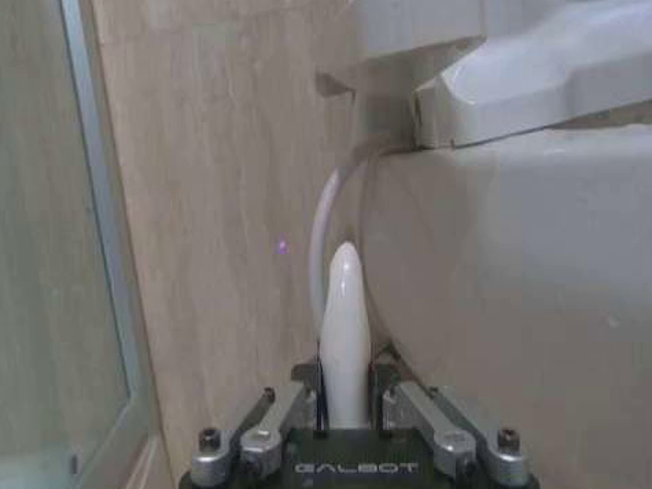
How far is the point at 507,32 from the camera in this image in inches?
14.51

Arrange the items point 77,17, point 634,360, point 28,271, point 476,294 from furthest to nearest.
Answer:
point 77,17
point 28,271
point 476,294
point 634,360

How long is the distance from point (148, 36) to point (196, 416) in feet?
1.455

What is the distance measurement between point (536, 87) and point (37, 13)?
62.1 centimetres

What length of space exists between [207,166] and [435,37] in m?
0.523

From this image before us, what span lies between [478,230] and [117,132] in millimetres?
573

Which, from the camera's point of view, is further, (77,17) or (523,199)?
(77,17)

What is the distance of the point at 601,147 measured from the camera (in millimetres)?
205

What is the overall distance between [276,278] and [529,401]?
475mm

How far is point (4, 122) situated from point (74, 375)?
256 mm

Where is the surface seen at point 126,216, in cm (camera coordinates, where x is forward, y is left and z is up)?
(68.5, 30.7, 3.2)

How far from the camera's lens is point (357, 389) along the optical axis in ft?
0.584

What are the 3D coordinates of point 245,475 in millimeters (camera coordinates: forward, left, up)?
(123, 23, -48)

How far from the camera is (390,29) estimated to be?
21.3cm

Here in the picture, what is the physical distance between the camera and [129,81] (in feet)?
2.187

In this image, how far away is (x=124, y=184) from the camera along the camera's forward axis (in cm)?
67.5

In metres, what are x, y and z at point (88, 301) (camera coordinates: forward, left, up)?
(0.632, 0.338, -0.061)

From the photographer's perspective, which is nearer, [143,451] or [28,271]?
[28,271]

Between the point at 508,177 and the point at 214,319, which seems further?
the point at 214,319

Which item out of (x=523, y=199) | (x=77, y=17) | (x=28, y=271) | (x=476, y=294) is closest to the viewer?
(x=523, y=199)

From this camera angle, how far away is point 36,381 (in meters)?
0.521

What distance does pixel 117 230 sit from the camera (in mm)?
663

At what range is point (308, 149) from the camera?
2.259 ft
